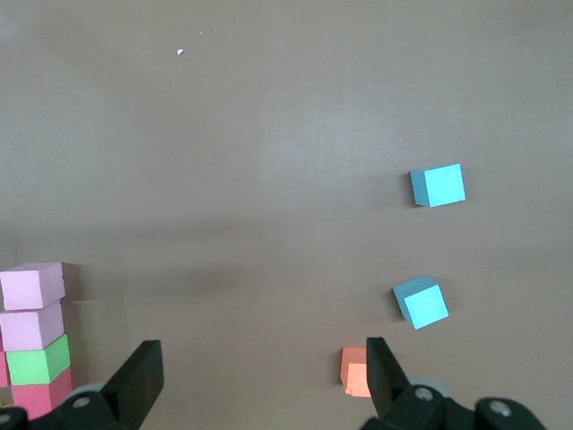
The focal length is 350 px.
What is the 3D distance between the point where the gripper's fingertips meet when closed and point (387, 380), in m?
0.07

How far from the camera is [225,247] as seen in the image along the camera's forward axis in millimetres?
603

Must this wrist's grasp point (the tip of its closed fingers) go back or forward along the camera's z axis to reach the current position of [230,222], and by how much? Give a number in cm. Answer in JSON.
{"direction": "forward", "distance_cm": 43.4}

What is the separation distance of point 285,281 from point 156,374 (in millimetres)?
473

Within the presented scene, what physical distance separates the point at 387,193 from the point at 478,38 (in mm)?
301

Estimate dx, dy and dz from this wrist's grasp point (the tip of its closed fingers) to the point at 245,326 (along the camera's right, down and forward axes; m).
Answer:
(-0.066, 0.137, 0.456)

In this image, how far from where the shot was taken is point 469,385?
0.65 metres

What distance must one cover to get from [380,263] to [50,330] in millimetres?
569

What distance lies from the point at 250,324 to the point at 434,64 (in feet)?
1.80

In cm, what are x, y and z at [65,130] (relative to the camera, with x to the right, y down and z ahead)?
(-37.1, -14.4, 57.2)

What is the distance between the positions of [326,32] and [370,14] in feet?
0.26

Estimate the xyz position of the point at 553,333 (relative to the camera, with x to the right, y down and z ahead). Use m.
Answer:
(0.495, 0.218, 0.640)

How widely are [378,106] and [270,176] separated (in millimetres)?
217

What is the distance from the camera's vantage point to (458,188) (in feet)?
1.78

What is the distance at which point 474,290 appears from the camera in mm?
626

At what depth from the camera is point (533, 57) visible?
584 millimetres

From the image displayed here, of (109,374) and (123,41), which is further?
(109,374)

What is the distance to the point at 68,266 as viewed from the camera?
59.8cm

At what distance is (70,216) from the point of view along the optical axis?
58.8 cm

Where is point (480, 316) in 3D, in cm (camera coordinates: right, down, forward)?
(35.3, 18.4, 63.2)

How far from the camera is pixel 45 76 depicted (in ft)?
1.84

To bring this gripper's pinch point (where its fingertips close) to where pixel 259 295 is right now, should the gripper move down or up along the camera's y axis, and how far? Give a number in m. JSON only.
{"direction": "down", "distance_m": 0.079}

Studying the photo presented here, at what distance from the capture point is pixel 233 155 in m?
0.59

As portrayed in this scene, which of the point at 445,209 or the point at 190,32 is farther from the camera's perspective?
the point at 445,209

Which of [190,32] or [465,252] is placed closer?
[190,32]
